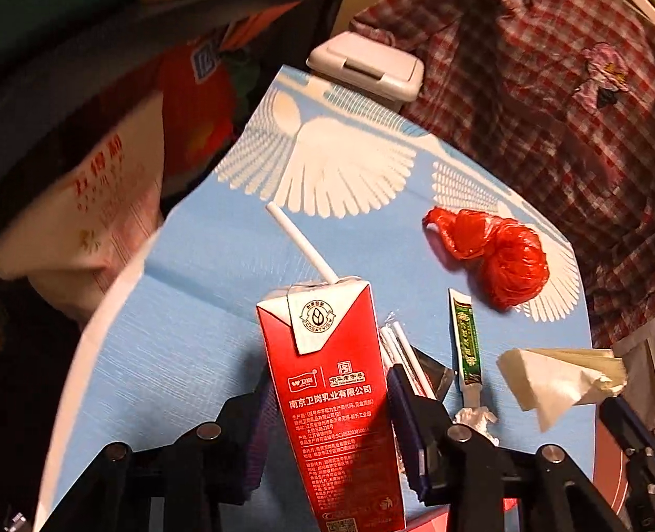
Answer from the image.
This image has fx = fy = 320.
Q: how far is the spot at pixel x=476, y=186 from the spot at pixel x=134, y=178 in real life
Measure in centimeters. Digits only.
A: 40.7
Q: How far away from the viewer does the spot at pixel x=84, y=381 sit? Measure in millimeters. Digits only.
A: 156
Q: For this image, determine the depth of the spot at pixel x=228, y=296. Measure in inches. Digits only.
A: 8.5
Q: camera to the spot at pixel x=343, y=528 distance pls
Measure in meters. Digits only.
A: 0.105
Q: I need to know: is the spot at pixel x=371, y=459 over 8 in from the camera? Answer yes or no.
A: No
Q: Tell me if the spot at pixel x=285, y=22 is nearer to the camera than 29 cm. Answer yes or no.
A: No
